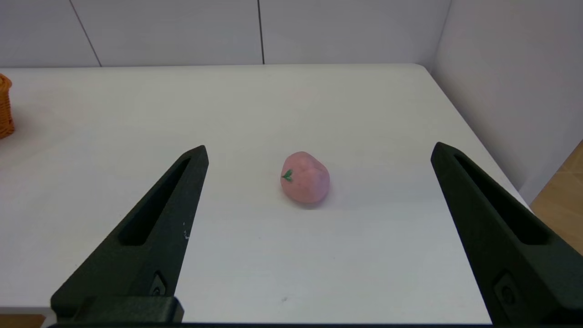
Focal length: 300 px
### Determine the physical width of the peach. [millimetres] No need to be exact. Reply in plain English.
Best guess: 56 millimetres.

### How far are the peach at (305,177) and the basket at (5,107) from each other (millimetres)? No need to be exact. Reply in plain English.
That's roughly 485 millimetres.

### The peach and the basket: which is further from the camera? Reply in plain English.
Looks like the basket.

